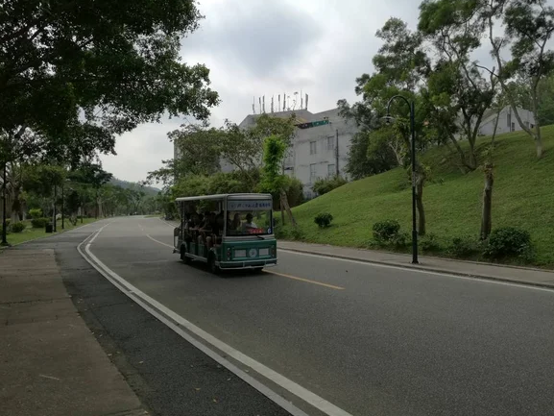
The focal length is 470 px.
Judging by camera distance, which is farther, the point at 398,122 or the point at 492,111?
the point at 492,111

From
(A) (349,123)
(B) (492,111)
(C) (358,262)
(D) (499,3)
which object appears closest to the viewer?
(C) (358,262)

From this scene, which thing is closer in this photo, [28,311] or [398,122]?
[28,311]

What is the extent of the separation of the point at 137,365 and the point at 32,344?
79.5 inches

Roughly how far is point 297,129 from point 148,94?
54.4 meters

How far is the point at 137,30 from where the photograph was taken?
38.2 ft

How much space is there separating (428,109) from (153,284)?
78.1 ft

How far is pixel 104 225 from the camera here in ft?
215

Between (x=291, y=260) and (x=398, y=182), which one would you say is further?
(x=398, y=182)

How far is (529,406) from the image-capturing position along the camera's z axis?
174 inches

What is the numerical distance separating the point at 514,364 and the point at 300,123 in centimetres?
6600

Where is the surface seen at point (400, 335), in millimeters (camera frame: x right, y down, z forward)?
(1838, 1894, 6985)

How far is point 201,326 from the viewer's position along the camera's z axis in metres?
8.02

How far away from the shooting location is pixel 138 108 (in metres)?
14.4

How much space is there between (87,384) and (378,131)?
35.5 metres

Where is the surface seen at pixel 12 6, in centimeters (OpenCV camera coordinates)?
(-579, -441, 1031)

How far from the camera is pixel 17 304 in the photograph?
1010 cm

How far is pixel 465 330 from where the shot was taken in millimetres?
7235

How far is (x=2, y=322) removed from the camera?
8.39 meters

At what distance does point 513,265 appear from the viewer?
47.7 feet

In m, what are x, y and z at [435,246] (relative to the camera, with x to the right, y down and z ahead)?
(6.06, 1.47, 17.97)

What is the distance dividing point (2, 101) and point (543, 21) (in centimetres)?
2640

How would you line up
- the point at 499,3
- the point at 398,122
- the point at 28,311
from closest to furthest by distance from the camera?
the point at 28,311, the point at 398,122, the point at 499,3
